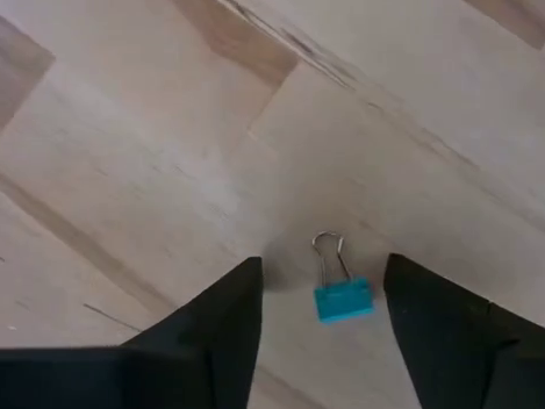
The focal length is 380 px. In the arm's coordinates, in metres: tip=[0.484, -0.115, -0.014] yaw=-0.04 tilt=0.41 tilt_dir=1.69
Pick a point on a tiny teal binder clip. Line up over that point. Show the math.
Tiny teal binder clip: pixel (342, 299)
Where the gripper would land: (331, 275)
Error right in the image: about 0.002 m
Error up in the image: about -0.006 m
Image right, in the arm's axes = (cos(yaw), sin(yaw)) = (cos(-0.04), sin(-0.04)) = (0.999, -0.040)
Image up, in the arm's axes = (-sin(yaw), cos(yaw)) = (0.040, 0.999)
Move = error right * image right + error up * image up = 0.002 * (0.999, -0.040) + (-0.006) * (0.040, 0.999) = (0.002, -0.006) m
Target = tip + move = (0.484, -0.115) + (0.002, -0.006) = (0.486, -0.121) m
Length of the move = sqrt(0.002^2 + (-0.006)^2) = 0.006 m
Lined up already (within 0.02 m)? 0.006 < 0.02, so yes
